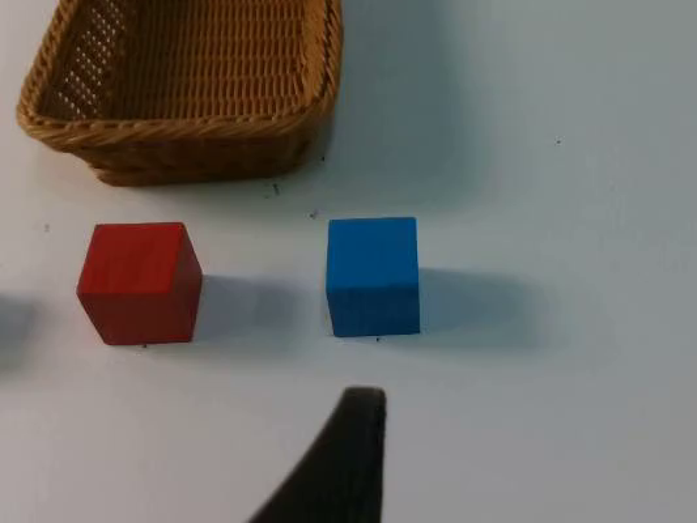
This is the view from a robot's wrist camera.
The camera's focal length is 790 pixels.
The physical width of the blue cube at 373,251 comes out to 4.9 cm.
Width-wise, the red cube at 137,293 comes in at 6.9 cm.
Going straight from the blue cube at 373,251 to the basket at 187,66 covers 27.9 cm.
